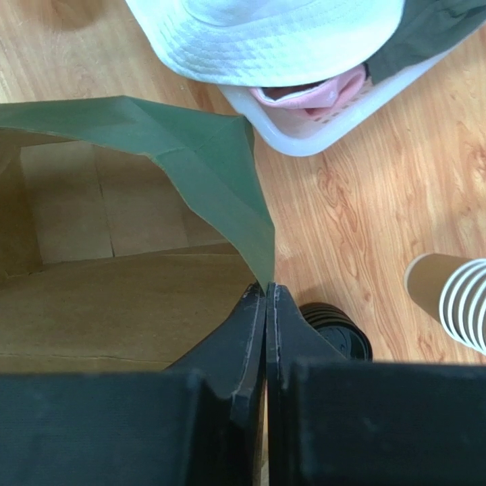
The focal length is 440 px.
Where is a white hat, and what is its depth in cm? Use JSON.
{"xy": [246, 42], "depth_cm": 28.1}
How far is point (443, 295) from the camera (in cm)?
42.5
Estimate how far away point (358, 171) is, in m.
0.475
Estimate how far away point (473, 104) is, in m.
0.493
